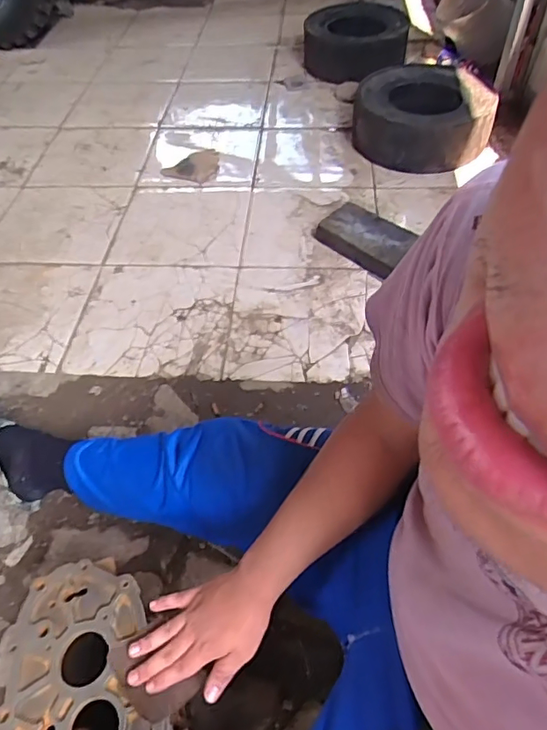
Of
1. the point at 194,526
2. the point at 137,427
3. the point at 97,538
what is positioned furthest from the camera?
the point at 137,427

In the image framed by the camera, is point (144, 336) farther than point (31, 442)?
Yes

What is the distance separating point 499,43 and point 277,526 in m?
2.103

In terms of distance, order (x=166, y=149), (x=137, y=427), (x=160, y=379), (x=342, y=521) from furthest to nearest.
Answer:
(x=166, y=149) → (x=160, y=379) → (x=137, y=427) → (x=342, y=521)

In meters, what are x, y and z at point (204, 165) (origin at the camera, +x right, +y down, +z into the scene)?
(-0.243, -0.702, 1.801)

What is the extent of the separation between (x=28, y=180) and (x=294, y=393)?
1372mm

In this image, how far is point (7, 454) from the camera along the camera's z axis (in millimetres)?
1018

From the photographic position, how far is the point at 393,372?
47.0 cm

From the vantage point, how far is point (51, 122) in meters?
2.059

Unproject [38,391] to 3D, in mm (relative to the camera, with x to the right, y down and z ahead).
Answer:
(-564, 64, 1227)

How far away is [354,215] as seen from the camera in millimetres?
1445

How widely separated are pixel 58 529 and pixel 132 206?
1082mm

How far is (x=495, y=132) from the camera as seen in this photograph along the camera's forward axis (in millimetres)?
1733

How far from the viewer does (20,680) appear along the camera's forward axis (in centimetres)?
63.0

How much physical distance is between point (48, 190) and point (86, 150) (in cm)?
23.8

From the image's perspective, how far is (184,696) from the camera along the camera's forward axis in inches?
23.59

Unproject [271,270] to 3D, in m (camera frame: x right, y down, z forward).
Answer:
(-0.006, -0.268, 1.449)

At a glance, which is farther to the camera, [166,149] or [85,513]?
[166,149]

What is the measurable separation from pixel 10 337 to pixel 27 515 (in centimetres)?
51.6

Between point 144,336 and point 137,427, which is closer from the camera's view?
point 137,427

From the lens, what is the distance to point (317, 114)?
2001mm

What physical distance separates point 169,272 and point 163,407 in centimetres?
49.1

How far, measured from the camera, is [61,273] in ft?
4.924
